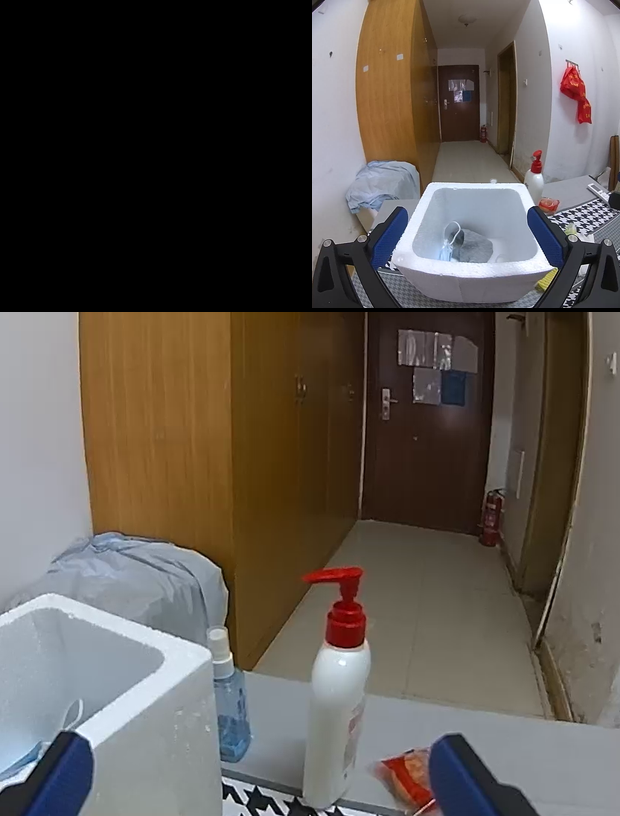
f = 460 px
(1) How much more remote from the camera is pixel (469, 560) than pixel (432, 667)? A rough figure will do.
Solution: 1.2 m
(2) Which is more close to camera, pixel (202, 555) or pixel (507, 721)?
Solution: Pixel (507, 721)
(3) Pixel (517, 736) — depth? A rough figure will do.
Solution: 0.4 m
(4) Going by depth from the camera, is pixel (372, 390) the nearer one relative to pixel (617, 764)? Write 1 for yes and 0 for no.
Solution: 0
(5) how far is pixel (372, 390) from pixel (469, 560) in real life
A rough figure will do.
Solution: 1.6 m
(6) What is the direct line distance between pixel (432, 667) and pixel (617, 764)? A rough figure will do.
Solution: 1.5 m
